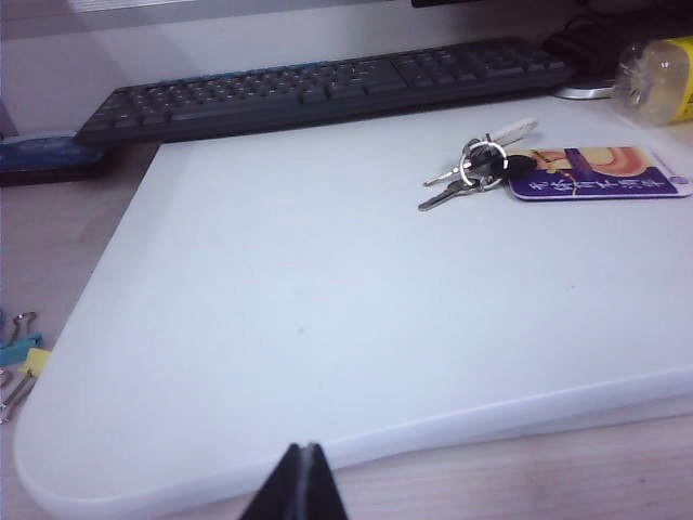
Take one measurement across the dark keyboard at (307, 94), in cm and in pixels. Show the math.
Real size ≈ 43.6 cm
Edges: (87, 122), (562, 62)
Size in pixels = √((562 − 87)² + (122 − 62)²) = 479 px
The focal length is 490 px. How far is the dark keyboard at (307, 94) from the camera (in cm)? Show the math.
Distance = focal length × real size / size in pixels = 490 × 43.6 / 479 = 44.6 cm
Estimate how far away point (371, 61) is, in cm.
51.0
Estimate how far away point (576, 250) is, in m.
0.274
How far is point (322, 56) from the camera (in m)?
0.541
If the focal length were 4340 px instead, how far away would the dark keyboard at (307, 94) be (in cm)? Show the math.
Distance = focal length × real size / size in pixels = 4340 × 43.6 / 479 = 395.0 cm
